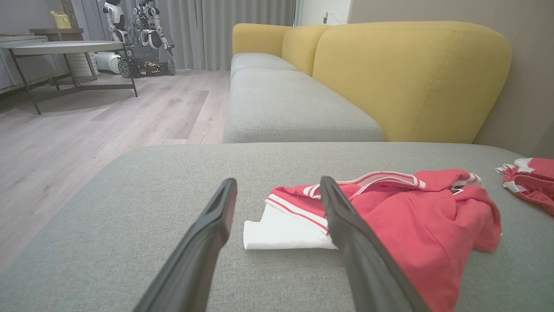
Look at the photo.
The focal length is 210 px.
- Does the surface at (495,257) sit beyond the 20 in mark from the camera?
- no
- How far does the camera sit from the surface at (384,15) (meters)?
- approx. 1.260 m
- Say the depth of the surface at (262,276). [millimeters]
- approx. 222 mm
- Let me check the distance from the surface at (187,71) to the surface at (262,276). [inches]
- approx. 143.4 in
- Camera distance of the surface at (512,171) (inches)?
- approx. 16.0 in
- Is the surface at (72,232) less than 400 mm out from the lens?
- yes
